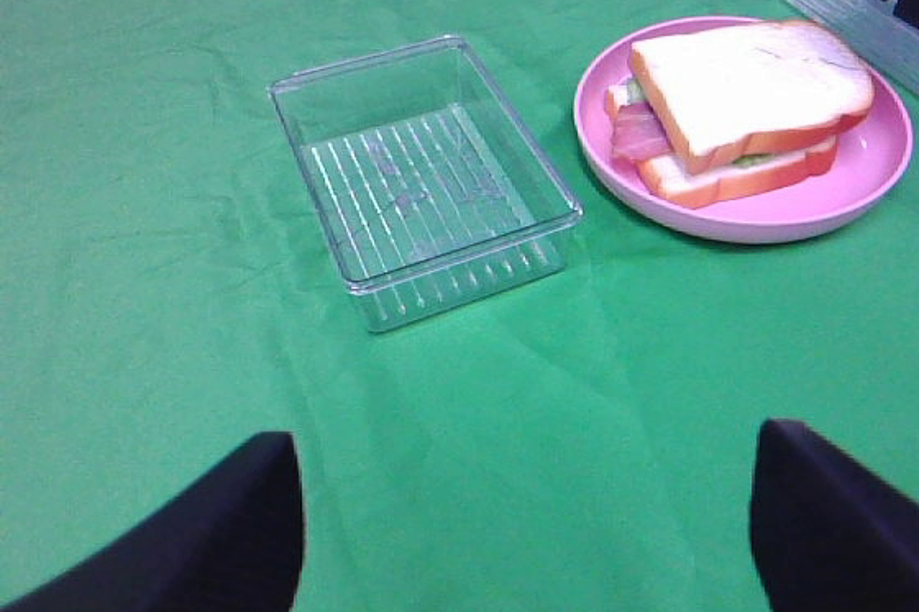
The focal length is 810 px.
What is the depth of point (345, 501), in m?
0.381
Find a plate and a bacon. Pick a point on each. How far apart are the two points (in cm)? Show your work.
Plate: at (811, 207), depth ≈ 50.0 cm
Bacon: at (640, 140), depth ≈ 51.0 cm
Difference across the image ≈ 11.2 cm
Depth difference = 51.0 − 50.0 = 1.0 cm
Straight-line distance = √(difference across the image² + depth difference²) = √(11.2² + 1.0²) = 11.2 cm
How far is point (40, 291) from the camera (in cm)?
46.9
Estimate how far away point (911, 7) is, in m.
0.502
